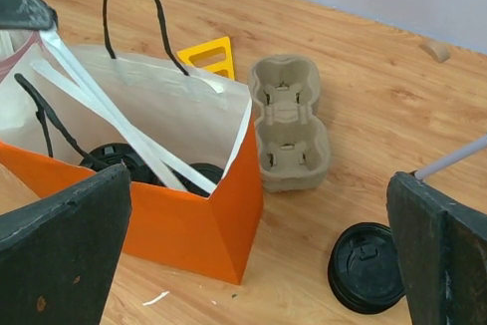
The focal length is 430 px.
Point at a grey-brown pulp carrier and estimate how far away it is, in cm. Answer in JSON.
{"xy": [287, 121], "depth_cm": 58.7}
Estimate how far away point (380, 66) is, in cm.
74.4
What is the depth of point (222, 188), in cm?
33.2
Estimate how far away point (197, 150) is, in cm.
48.2
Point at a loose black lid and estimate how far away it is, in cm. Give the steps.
Location: (365, 265)
Endpoints: (354, 225), (371, 314)
Apparent size = √((371 − 354)² + (314 − 225)²) = 91 px
Real size ≈ 9.9 cm
Depth = focal length × real size ÷ apparent size = 430 × 9.9 ÷ 91 = 46.8 cm
